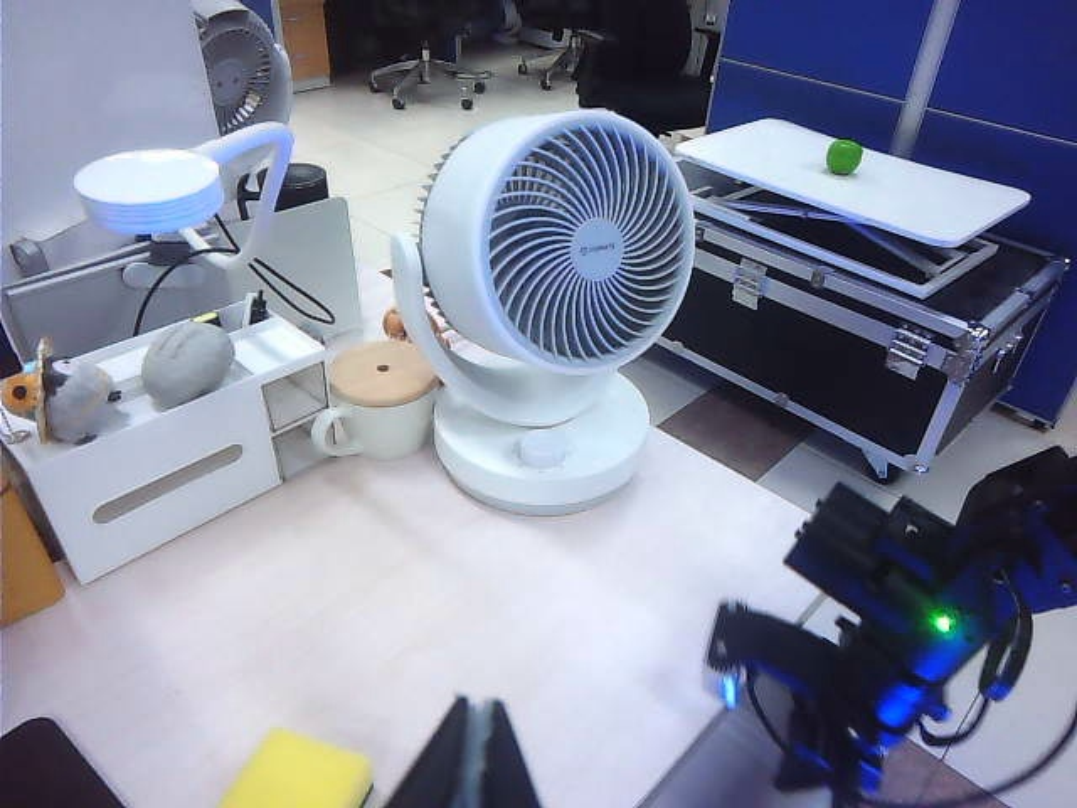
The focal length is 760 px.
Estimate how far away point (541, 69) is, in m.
4.97
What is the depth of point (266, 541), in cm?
64.3
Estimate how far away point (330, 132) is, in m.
3.84
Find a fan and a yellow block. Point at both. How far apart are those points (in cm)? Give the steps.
Fan: pixel (551, 253), depth: about 55.8 cm
Yellow block: pixel (293, 773), depth: about 45.2 cm
Difference in the image plane: about 36.1 cm
Depth difference = 55.8 - 45.2 = 10.6 cm
Distance = sqrt(difference in the image plane^2 + depth difference^2) = sqrt(36.1^2 + 10.6^2) = 37.6 cm
